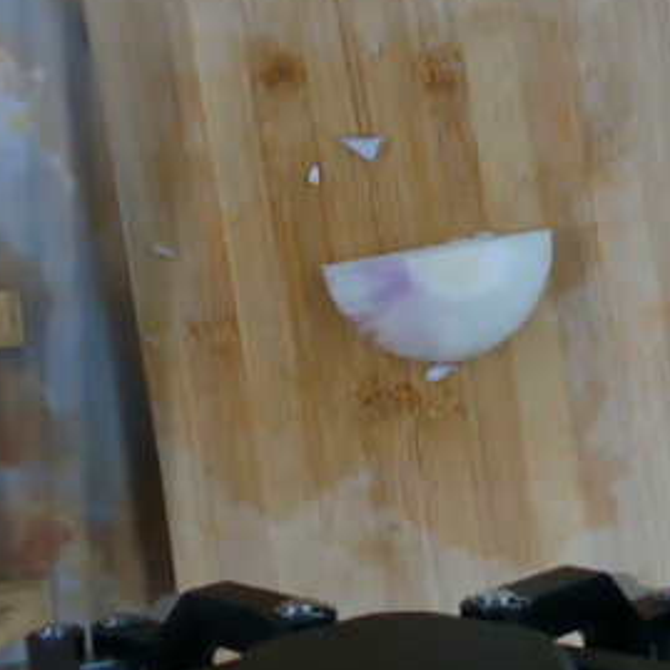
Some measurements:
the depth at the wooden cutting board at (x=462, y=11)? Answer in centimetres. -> 43.0
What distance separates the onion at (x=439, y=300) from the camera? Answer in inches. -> 15.6
